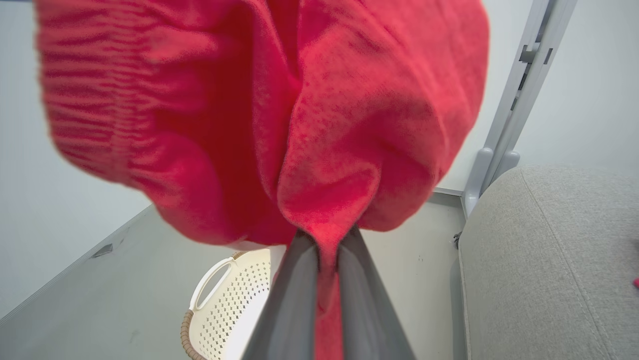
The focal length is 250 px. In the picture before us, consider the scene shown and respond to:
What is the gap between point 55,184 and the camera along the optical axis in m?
0.507

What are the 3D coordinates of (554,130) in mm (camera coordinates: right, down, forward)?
(587, -121, 590)

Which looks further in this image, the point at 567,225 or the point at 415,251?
the point at 415,251

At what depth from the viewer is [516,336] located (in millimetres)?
260

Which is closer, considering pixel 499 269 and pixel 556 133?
pixel 499 269

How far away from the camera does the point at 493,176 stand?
27.05 inches

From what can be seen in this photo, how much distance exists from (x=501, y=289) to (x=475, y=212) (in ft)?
0.675

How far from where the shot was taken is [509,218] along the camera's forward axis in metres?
0.360

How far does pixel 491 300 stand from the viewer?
0.327 m

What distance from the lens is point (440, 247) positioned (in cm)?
66.6

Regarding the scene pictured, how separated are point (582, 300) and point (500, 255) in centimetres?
11.9

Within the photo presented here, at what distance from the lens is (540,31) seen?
1.678 ft

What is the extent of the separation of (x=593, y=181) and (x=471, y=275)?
226 millimetres

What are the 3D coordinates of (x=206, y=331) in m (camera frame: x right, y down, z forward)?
(-0.197, 0.267, 0.420)

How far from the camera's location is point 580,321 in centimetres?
21.0

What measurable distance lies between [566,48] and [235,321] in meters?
0.907

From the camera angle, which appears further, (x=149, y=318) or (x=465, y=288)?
(x=149, y=318)

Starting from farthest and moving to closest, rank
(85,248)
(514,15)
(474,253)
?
1. (85,248)
2. (514,15)
3. (474,253)

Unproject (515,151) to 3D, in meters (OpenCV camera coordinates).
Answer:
(0.526, -0.073, 0.644)

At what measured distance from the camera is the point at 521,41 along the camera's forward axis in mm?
528

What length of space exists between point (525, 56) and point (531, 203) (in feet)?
1.340

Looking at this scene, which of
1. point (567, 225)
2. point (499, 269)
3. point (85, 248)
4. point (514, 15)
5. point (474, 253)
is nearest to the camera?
point (567, 225)

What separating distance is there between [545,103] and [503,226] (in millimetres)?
420
